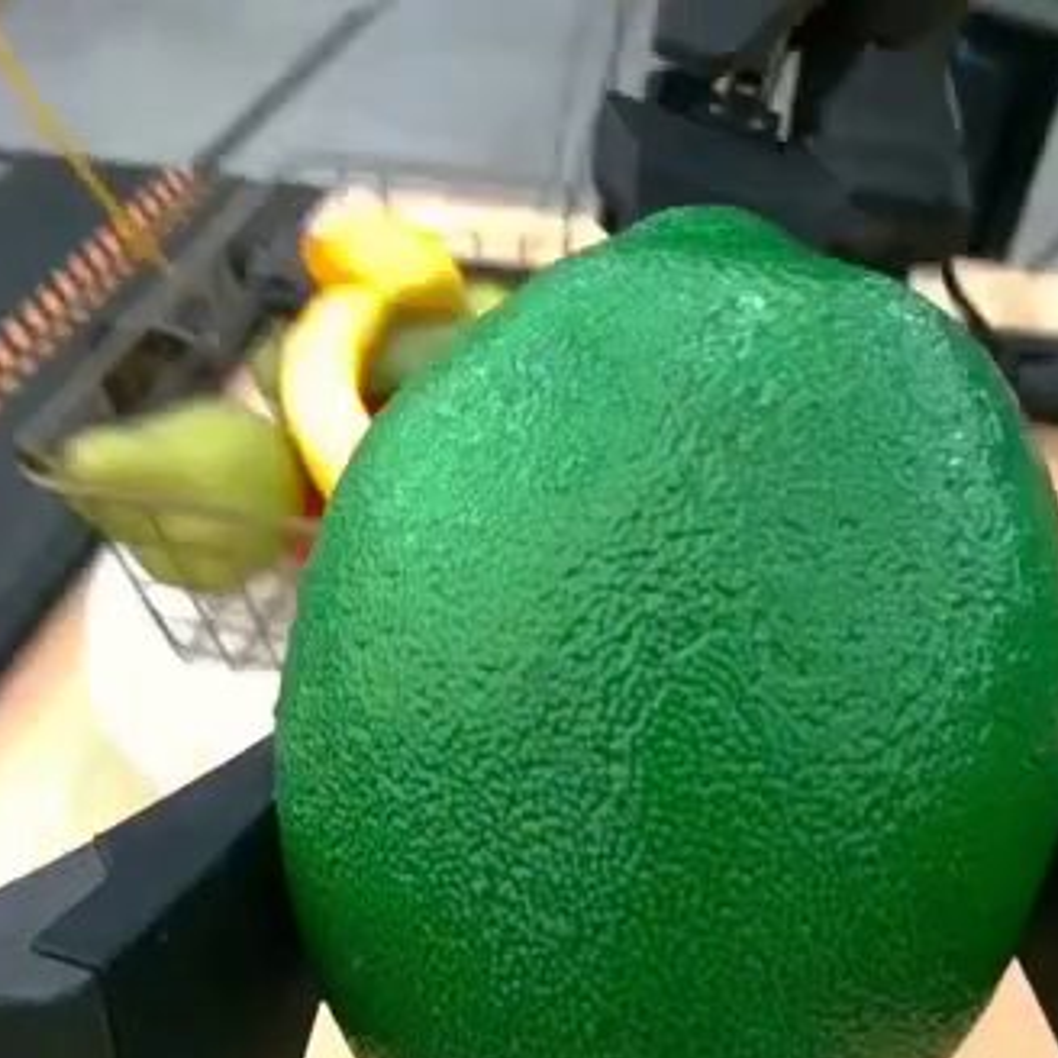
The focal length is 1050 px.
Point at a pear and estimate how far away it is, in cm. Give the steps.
Location: (185, 479)
Endpoints: (98, 527), (300, 470)
Apparent size = √((300 − 98)² + (527 − 470)²) = 210 px
Real size ≈ 8.1 cm
Distance from the camera = focal length × real size ÷ apparent size = 1050 × 8.1 ÷ 210 = 40.5 cm
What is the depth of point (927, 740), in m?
0.070
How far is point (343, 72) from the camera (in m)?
3.103
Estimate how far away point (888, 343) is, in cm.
7.3
